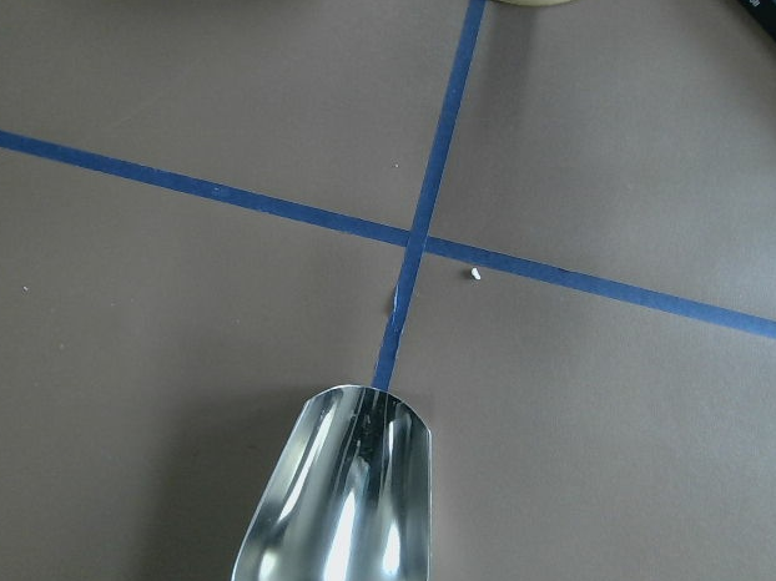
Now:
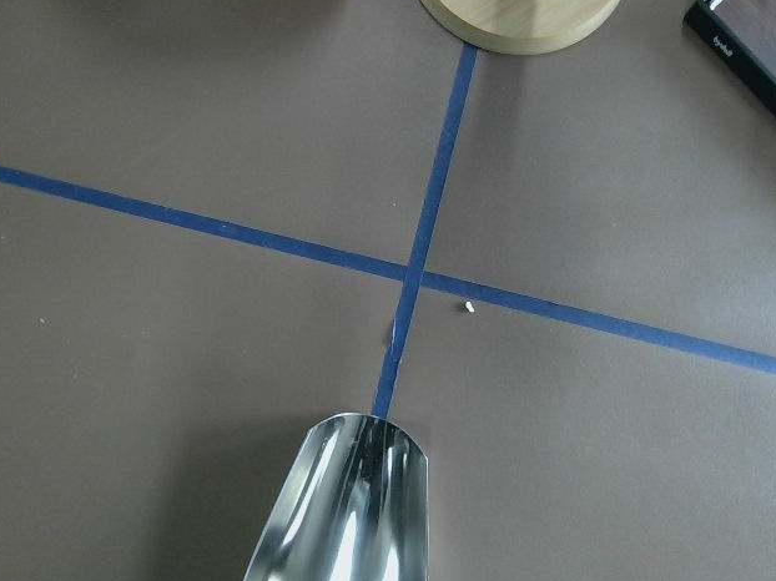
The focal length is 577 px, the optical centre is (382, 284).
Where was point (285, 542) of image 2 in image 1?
[281, 518]
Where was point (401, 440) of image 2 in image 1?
[402, 413]
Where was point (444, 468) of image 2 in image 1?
[448, 442]
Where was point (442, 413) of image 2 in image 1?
[446, 385]
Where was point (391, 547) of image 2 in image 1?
[392, 525]
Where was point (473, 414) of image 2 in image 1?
[479, 386]
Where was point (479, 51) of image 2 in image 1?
[488, 1]
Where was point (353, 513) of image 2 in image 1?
[351, 491]
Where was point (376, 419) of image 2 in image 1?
[376, 391]
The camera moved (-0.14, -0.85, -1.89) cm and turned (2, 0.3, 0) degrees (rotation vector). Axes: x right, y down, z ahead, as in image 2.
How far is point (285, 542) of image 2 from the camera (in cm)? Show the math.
In image 1: (281, 518)
Lens distortion: small
Corrected for the turn = (281, 518) rotated by (-2, -0.3, 0) degrees = (276, 542)
Disparity in x = 276 - 285 = -9 px, too small to triangulate
Depth ≈ 31.2 cm
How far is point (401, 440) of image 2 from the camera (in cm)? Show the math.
In image 1: (402, 413)
Lens distortion: small
Corrected for the turn = (402, 413) rotated by (-2, -0.3, 0) degrees = (399, 434)
Disparity in y = 434 - 440 = -6 px, too small to triangulate
Depth ≈ 34.0 cm
